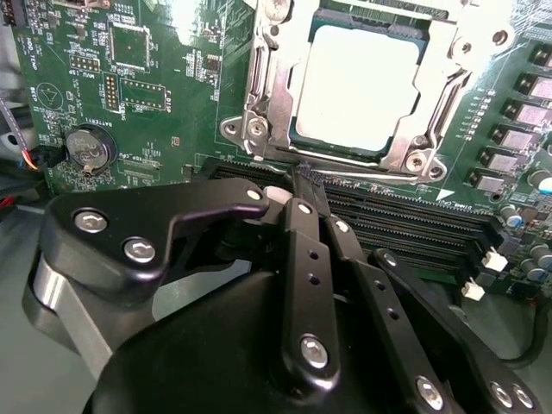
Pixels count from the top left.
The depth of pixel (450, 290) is 7.3 inches.
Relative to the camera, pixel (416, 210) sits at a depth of 6.4 inches.
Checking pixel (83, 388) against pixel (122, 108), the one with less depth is pixel (83, 388).
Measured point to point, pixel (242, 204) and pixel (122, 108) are 3.5 inches apart.
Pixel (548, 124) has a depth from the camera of 5.4 inches.
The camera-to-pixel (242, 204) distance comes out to 4.1 inches.
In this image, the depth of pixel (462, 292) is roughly 6.6 inches.
